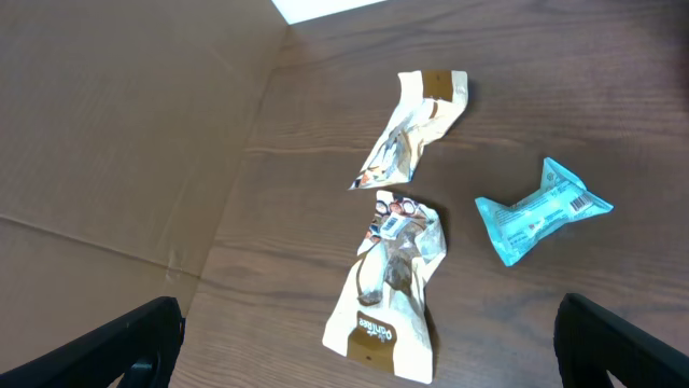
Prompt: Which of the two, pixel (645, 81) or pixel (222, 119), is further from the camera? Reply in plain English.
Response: Pixel (222, 119).

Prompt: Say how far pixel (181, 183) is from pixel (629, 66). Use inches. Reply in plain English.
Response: Best guess: 26.5 inches.

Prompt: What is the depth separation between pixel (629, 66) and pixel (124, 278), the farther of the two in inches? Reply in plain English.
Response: The gap is 2.9 inches.

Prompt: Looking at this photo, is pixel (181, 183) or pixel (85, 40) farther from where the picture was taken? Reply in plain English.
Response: Pixel (181, 183) is further.

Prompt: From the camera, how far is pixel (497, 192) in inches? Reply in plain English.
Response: It's 17.8 inches away.

